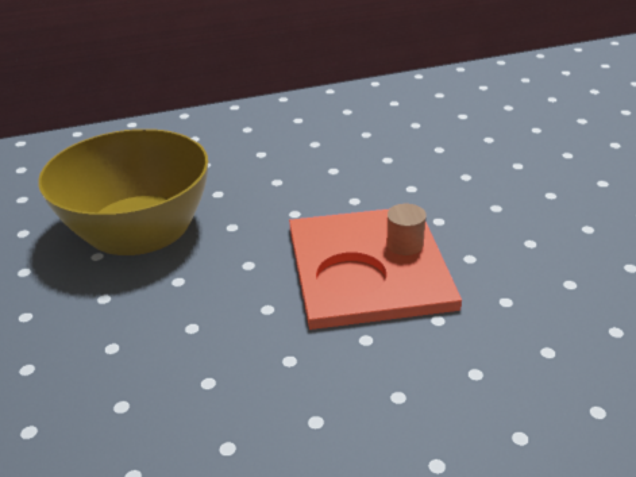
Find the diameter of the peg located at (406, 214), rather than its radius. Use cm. 2.9 cm.
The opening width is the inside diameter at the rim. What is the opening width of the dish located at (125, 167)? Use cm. 12.6 cm.
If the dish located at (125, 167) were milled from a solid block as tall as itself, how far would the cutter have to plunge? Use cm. 5.2 cm.
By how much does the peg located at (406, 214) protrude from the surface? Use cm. 2.8 cm.
